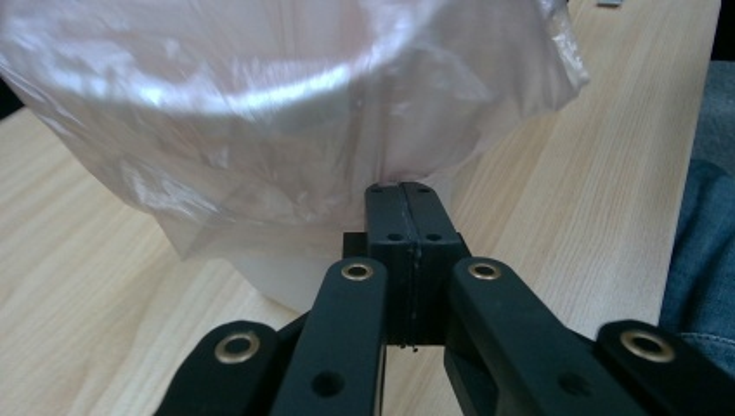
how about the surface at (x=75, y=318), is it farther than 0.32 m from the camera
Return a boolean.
false
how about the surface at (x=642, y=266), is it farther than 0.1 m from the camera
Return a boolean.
true
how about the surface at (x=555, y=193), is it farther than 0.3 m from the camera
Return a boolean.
false
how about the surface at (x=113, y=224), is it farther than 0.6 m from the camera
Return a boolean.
false
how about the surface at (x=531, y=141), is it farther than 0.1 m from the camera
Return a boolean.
true
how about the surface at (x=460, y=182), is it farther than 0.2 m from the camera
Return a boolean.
true
